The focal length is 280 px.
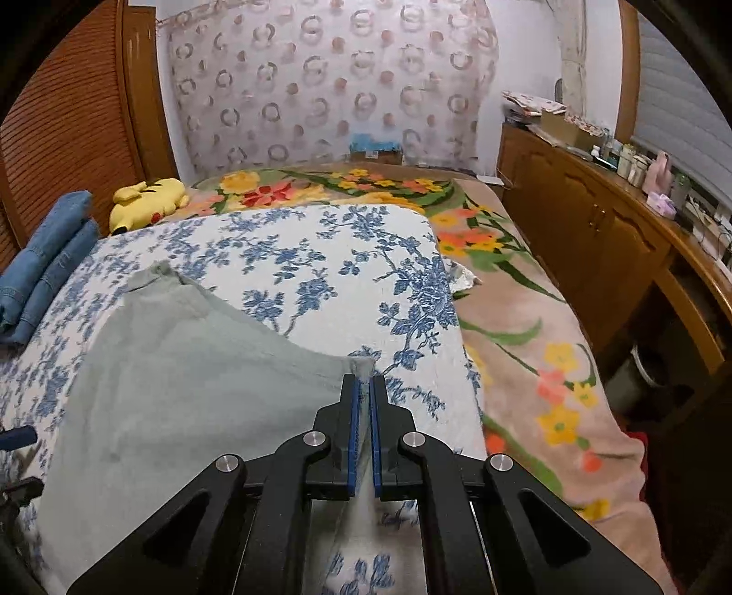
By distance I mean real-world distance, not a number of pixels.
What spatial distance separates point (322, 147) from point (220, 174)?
810 millimetres

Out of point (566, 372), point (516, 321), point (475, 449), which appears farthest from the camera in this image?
point (516, 321)

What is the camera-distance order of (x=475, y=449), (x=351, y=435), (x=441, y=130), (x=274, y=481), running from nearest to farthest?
(x=274, y=481) < (x=351, y=435) < (x=475, y=449) < (x=441, y=130)

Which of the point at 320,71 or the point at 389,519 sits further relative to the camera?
the point at 320,71

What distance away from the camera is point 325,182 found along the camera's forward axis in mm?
1059

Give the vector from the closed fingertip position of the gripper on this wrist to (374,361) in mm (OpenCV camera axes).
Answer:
(6, -10, 51)

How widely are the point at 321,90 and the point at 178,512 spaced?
2.011 meters

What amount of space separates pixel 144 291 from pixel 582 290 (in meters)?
1.421

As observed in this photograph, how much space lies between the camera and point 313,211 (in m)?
0.324

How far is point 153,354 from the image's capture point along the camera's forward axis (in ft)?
0.558

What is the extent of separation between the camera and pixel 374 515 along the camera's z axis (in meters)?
0.119

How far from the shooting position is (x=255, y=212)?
332 mm

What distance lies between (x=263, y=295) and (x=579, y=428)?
50.7cm

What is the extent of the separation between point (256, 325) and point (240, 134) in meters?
2.038

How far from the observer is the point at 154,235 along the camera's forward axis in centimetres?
32.5

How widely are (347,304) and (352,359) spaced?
2.28 inches

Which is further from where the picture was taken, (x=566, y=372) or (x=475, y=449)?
(x=566, y=372)

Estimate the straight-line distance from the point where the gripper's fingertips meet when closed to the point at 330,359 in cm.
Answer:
5.2

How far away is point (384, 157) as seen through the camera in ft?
5.030

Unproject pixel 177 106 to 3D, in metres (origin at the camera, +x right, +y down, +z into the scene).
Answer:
(-1.342, -1.534, 1.364)

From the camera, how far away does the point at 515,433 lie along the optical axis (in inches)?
15.12

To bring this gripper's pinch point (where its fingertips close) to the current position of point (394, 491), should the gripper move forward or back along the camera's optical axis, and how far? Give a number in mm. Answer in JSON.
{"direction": "back", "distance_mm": 61}

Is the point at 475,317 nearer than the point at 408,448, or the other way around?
the point at 408,448

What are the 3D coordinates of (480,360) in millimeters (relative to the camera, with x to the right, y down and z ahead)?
(209, 76, 484)

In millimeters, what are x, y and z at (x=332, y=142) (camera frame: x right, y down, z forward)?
(-193, -1148, 1652)

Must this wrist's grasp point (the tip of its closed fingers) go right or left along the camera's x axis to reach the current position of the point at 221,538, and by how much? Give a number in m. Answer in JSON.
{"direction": "left", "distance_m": 0.034}

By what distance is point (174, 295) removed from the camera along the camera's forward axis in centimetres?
20.1
